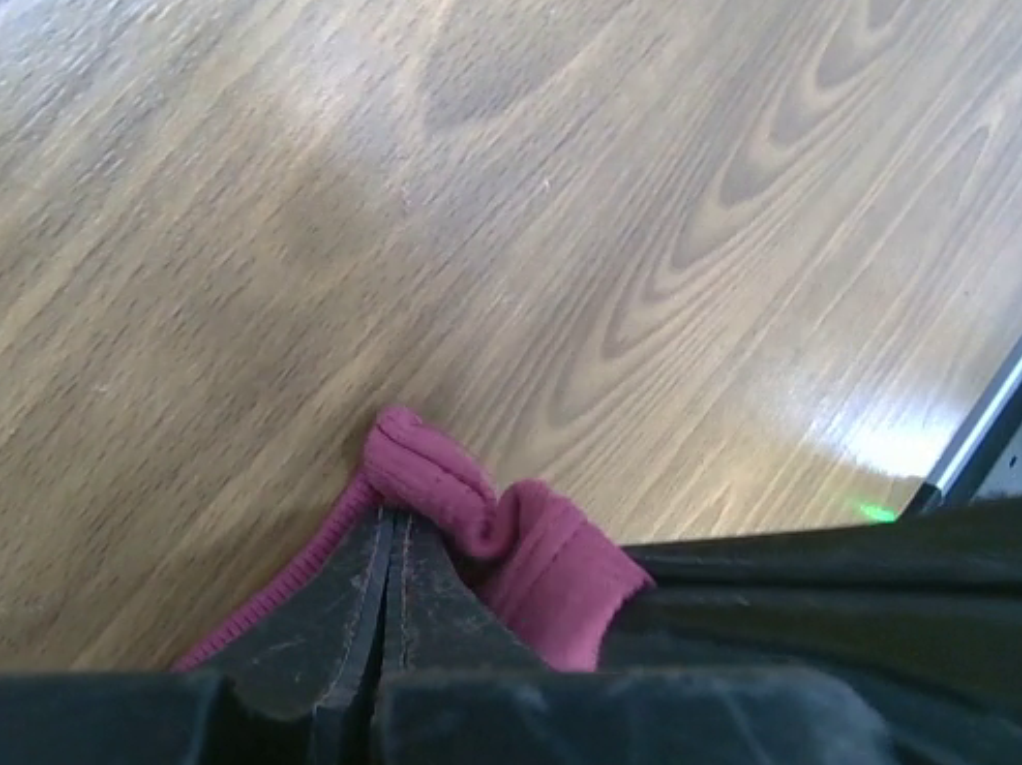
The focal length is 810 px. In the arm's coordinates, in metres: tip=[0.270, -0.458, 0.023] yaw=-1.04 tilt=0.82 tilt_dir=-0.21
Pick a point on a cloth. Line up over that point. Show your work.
Cloth: at (557, 577)
Where the gripper would land: (395, 523)
Gap right in the image ~ 0.000 m
Gap up in the image ~ 0.007 m (measured in the arm's xy plane; from this camera angle, the point appears below the landing spot)
Image right, in the arm's axes = (cos(yaw), sin(yaw)) = (cos(-1.04), sin(-1.04)) = (0.506, -0.862)
Image up, in the arm's axes = (-sin(yaw), cos(yaw)) = (0.862, 0.506)
Move = gap right * image right + gap up * image up = 0.000 * (0.506, -0.862) + 0.007 * (0.862, 0.506) = (0.006, 0.004) m
New position = tip + move = (0.270, -0.458) + (0.006, 0.004) = (0.276, -0.454) m
Length of the move = sqrt(0.006**2 + 0.004**2) = 0.007 m
Lined up before moving (within 0.02 m)? 0.007 < 0.02, so yes
